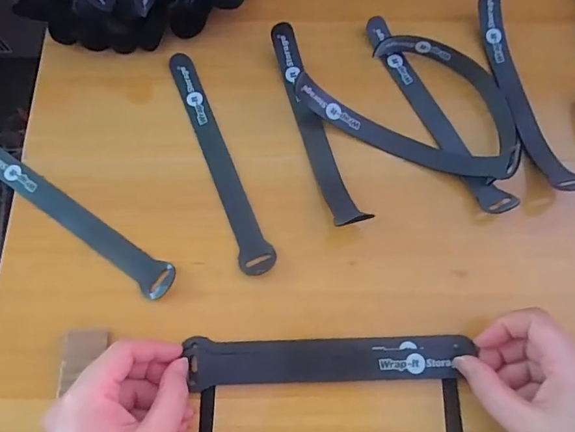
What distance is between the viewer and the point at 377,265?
319 mm

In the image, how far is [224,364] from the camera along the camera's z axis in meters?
0.296

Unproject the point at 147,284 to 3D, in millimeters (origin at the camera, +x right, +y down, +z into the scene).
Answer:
(-101, 49, 313)

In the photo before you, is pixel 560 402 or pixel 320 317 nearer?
pixel 560 402

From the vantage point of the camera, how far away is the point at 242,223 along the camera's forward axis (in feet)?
1.084

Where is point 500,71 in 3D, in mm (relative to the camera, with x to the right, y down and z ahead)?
(188, -127, 385)

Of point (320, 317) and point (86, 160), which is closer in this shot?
point (320, 317)

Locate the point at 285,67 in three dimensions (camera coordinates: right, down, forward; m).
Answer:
(-0.002, -0.130, 0.380)

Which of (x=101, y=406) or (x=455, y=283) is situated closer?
(x=101, y=406)

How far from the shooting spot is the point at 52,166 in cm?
35.7

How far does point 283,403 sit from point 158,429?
85 millimetres

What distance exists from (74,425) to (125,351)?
0.046 meters

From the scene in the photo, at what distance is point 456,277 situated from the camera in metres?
0.321

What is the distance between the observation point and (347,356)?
0.298 m

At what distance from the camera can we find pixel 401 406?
0.293m

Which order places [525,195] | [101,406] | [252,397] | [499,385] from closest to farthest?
[101,406] < [499,385] < [252,397] < [525,195]

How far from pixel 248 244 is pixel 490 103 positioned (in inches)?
9.27

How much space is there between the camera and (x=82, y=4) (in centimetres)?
33.3

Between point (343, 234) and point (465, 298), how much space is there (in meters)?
0.098

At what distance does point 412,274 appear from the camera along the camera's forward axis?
320mm

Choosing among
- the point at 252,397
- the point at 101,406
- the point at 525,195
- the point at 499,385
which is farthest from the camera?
the point at 525,195

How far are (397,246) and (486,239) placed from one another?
0.236 feet

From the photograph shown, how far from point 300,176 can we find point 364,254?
7.9 centimetres
